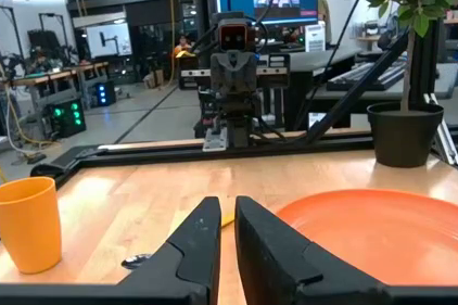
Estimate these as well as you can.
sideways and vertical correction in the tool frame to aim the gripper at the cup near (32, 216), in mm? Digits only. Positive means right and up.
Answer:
(-201, -151)
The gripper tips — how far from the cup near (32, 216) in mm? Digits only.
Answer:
362
